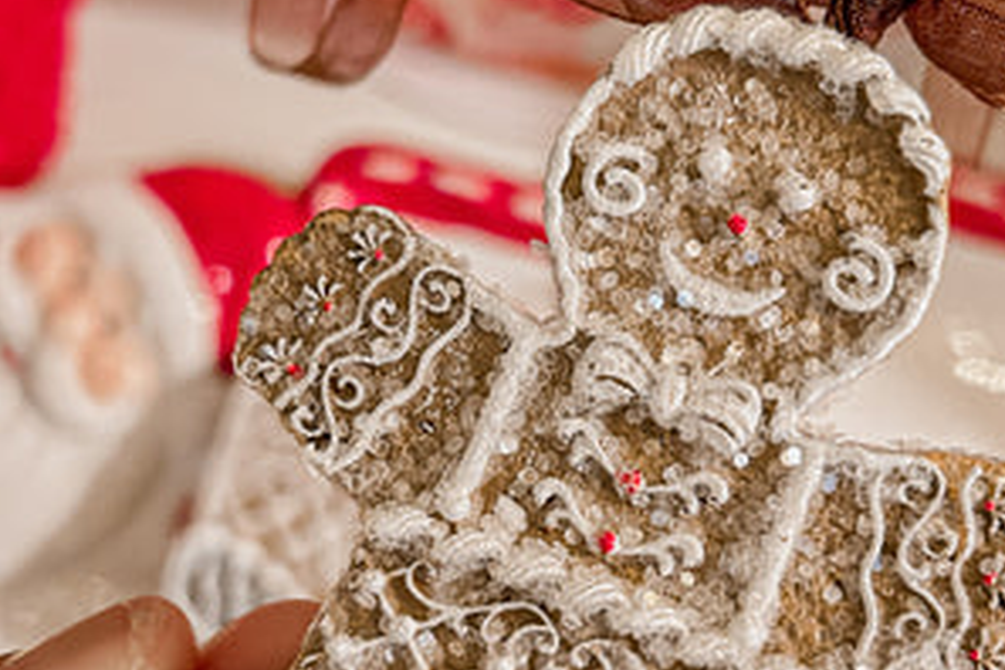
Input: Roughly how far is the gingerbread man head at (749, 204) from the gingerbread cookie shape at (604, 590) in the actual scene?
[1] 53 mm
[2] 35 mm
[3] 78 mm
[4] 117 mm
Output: [2] 35 mm
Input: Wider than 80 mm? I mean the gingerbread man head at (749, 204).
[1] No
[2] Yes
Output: [1] No
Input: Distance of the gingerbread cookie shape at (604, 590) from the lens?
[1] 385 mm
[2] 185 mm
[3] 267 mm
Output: [3] 267 mm
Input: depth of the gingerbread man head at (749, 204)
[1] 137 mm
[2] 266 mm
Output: [2] 266 mm
